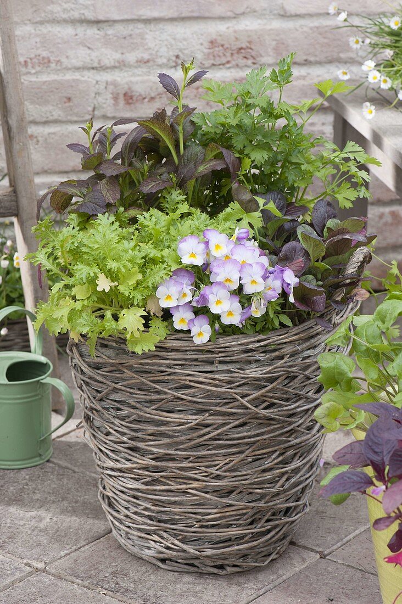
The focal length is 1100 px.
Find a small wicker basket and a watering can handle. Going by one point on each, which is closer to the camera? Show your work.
Small wicker basket: at (205, 442), depth ≈ 130.4 cm
Watering can handle: at (66, 398), depth ≈ 166.9 cm
Depths: 130.4 < 166.9
Closer: small wicker basket
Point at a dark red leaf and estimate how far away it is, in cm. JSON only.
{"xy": [347, 483], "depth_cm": 106.7}
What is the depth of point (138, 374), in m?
1.301
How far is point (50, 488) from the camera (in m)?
1.622
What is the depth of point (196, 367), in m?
1.283
